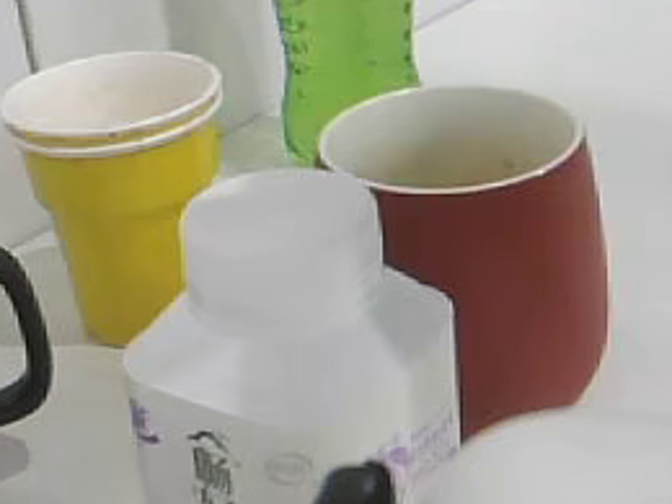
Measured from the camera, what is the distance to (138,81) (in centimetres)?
45.1

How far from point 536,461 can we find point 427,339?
0.167m

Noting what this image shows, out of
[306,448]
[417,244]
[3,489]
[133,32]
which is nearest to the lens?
[306,448]

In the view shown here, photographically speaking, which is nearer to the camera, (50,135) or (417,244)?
(417,244)

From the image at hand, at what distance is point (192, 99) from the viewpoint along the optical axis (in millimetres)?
431

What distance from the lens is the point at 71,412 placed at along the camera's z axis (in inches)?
15.93

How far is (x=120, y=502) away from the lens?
363 mm

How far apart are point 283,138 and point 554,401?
254mm

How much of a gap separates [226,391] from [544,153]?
0.169 metres

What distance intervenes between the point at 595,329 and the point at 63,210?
0.175 metres

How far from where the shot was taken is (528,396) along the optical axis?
361 mm

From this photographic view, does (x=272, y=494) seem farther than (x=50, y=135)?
No

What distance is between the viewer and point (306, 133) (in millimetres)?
537

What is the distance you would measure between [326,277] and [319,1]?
10.94 inches

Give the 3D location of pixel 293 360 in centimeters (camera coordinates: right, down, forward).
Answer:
(-0.8, 2.1, 24.2)

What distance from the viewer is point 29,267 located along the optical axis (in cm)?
49.6

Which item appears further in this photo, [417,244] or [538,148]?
[538,148]

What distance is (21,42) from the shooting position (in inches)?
19.64

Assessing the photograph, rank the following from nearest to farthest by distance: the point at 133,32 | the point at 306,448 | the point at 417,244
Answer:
the point at 306,448 → the point at 417,244 → the point at 133,32

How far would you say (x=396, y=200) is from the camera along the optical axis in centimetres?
33.2

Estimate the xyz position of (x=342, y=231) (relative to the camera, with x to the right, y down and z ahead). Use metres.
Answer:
(0.001, -0.004, 0.242)

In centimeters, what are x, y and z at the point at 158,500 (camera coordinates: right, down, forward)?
(-3.6, 5.1, 26.4)
